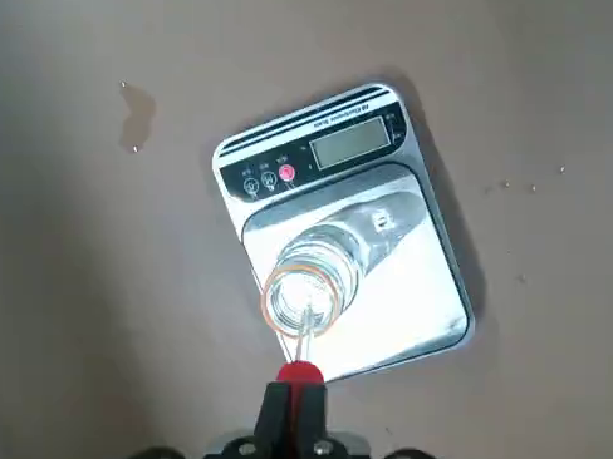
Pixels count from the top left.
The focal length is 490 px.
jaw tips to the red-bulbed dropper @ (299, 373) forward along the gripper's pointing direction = 0.6 cm.
